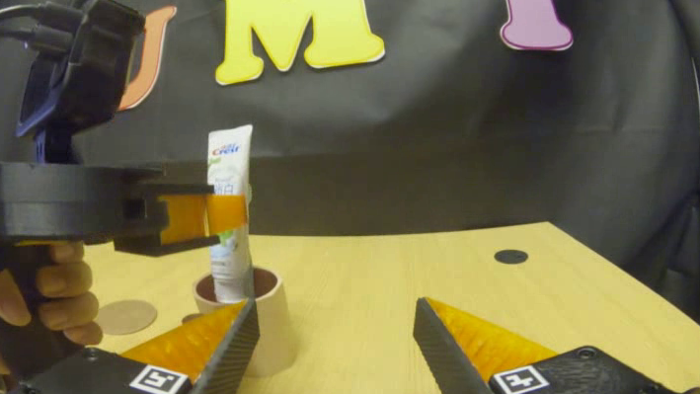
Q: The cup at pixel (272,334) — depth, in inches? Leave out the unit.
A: 9.2
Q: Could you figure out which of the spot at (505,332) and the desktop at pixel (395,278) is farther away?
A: desktop at pixel (395,278)
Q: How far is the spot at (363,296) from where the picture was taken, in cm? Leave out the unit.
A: 38.1
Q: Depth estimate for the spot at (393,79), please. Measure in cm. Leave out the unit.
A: 49.9
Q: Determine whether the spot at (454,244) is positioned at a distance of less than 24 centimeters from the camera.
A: Nope
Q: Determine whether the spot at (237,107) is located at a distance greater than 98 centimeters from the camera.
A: Nope
